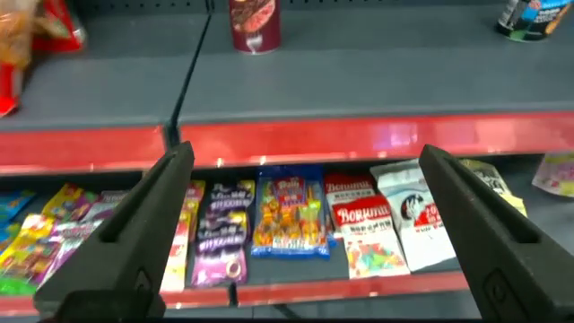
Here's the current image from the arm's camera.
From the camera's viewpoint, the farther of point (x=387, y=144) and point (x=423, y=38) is point (x=423, y=38).
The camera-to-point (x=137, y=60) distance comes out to 36.8cm.
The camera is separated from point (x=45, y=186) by 77.0cm.
